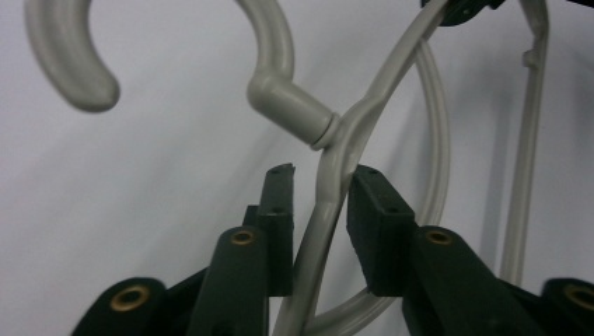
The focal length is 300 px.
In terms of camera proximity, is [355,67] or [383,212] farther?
[355,67]

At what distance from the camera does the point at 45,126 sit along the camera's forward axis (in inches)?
7.35

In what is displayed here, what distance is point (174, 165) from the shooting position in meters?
0.182

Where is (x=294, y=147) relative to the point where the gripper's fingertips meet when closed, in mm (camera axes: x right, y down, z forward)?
(-11, -20, 86)

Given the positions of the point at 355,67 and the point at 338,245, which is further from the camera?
the point at 355,67

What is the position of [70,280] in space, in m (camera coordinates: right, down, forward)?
(-0.108, 0.054, 0.144)

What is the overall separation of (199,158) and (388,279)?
14.2cm

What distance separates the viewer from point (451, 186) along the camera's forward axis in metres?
0.197

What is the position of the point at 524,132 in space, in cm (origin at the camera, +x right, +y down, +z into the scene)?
(17.4, -2.7, 22.8)

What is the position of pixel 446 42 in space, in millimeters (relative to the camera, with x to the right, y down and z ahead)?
(136, -113, 271)

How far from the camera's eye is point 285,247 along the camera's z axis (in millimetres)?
75

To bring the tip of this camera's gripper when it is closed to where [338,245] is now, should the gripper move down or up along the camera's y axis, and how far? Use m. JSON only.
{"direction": "down", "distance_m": 0.037}

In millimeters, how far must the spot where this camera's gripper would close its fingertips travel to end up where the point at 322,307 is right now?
74

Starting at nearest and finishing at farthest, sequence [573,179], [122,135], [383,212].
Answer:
[383,212]
[122,135]
[573,179]

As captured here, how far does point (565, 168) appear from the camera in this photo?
21.5 centimetres

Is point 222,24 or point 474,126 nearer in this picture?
point 474,126

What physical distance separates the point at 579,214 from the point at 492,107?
0.308 ft

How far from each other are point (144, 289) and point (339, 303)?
0.378 ft

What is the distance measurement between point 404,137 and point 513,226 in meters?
0.086

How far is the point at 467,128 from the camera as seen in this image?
224 mm

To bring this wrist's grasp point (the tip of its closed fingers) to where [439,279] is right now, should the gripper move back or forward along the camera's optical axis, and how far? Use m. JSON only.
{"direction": "back", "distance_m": 0.055}

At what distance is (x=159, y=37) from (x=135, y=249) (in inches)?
6.69

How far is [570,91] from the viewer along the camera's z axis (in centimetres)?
25.6

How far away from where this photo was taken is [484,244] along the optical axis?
179 millimetres

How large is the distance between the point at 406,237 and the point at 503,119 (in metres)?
0.213

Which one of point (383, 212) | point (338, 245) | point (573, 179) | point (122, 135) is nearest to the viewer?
point (383, 212)

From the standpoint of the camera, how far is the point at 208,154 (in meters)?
0.189
